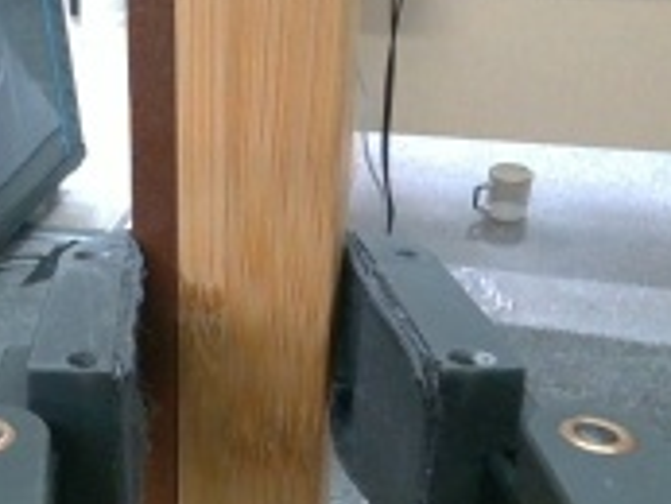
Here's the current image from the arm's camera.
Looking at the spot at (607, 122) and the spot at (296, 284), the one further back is the spot at (607, 122).
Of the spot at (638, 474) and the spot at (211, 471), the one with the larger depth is the spot at (211, 471).
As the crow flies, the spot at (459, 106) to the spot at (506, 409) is 53.9 inches.
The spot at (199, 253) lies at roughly 3.7 inches from the camera.
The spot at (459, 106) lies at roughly 55.7 inches from the camera.
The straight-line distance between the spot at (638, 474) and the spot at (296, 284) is 1.5 inches.
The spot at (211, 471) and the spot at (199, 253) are 1.2 inches apart.
